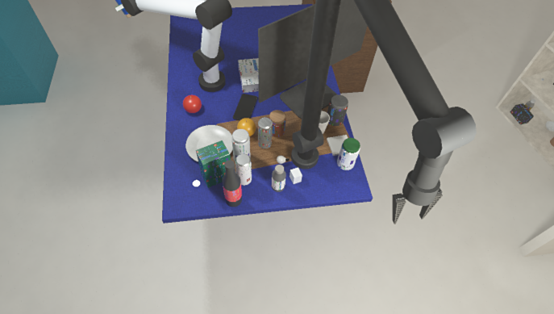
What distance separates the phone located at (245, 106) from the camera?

1.60 metres

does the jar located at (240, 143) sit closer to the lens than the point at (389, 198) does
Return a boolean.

true

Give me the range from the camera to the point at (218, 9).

1.30 metres

